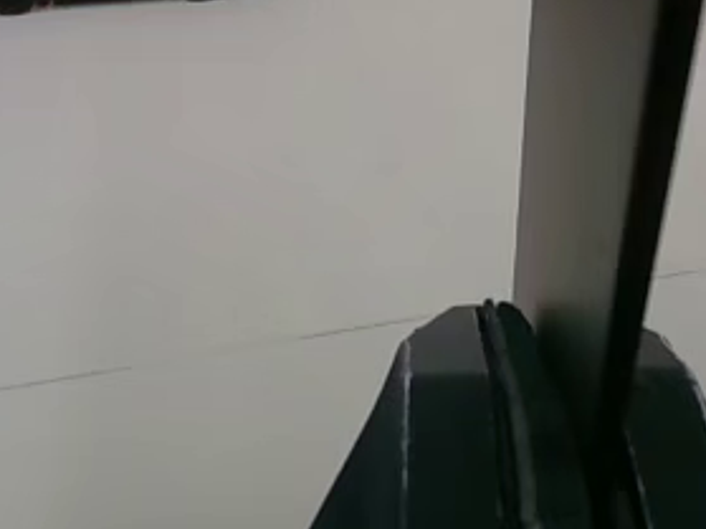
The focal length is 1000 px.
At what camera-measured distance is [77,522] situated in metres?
0.175

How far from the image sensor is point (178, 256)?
22.3cm

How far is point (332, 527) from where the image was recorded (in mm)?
66

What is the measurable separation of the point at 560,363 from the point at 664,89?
0.091 ft

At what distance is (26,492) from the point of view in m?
0.181

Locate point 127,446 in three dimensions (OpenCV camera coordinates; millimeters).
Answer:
(-41, 33, 186)

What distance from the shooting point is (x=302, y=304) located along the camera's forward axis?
0.684 feet

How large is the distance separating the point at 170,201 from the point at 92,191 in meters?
0.021

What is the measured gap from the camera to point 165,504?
0.576ft

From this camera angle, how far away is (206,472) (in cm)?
18.0

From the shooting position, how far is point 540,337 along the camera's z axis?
83 millimetres

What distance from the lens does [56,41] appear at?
11.78 inches

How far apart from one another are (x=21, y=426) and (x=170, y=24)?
0.149 meters

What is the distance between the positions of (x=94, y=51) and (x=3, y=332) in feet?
0.361

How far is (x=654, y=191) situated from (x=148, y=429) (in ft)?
0.485

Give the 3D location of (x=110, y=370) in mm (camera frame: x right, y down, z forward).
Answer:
(-48, 21, 201)

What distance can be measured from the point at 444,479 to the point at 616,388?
0.042ft

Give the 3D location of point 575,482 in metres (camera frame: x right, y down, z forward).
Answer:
(0.015, 0.014, 0.065)
